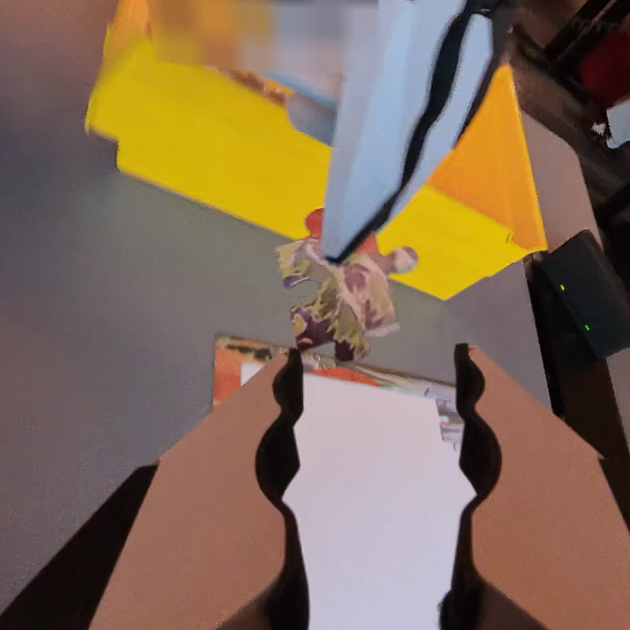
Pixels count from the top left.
| the spot at pixel 26,52–the spot at pixel 616,315 distance (cm) | 52 |
| the spot at pixel 229,326–the spot at pixel 311,544 distance (cm) | 14 |
| the spot at pixel 3,520–the spot at pixel 489,22 distance (cm) | 27 |
| depth of the spot at pixel 26,52 (cm) | 37 |
| farther from lens, the spot at pixel 229,326 or the spot at pixel 3,520 | spot at pixel 229,326 |
